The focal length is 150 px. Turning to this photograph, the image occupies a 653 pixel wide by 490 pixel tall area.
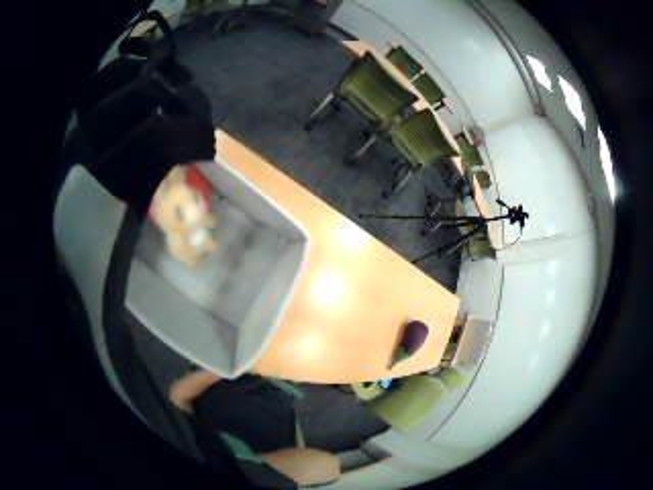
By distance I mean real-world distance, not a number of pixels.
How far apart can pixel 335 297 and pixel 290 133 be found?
1.345 metres

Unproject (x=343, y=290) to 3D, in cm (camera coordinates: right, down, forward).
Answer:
(3.2, 14.4, 38.7)

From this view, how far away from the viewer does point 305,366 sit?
1.029 feet

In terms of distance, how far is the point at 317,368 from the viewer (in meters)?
0.327

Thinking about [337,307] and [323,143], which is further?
[323,143]

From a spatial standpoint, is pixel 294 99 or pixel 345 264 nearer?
pixel 345 264

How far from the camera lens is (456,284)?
86.50 inches

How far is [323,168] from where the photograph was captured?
49.30 inches

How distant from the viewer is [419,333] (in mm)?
424

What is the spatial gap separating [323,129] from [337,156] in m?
0.322

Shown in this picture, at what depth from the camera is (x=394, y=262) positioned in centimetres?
48.1

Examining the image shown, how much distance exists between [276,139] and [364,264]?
121.3cm

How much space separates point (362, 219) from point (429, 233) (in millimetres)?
1204

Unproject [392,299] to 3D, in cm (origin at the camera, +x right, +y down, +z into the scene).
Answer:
(20.3, 21.1, 46.8)

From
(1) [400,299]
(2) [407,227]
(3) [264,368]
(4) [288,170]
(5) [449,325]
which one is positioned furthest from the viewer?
(2) [407,227]

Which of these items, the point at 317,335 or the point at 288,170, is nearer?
the point at 317,335

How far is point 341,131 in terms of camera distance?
4.637ft

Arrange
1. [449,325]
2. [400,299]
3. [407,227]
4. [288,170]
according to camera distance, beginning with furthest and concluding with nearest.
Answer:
[407,227], [288,170], [449,325], [400,299]

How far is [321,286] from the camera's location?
0.362 metres

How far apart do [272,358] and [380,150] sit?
2041 mm

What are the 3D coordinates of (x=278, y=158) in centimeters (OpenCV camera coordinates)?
(-41.1, -60.3, 108.0)

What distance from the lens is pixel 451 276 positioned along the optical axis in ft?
7.040

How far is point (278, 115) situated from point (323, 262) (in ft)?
4.743
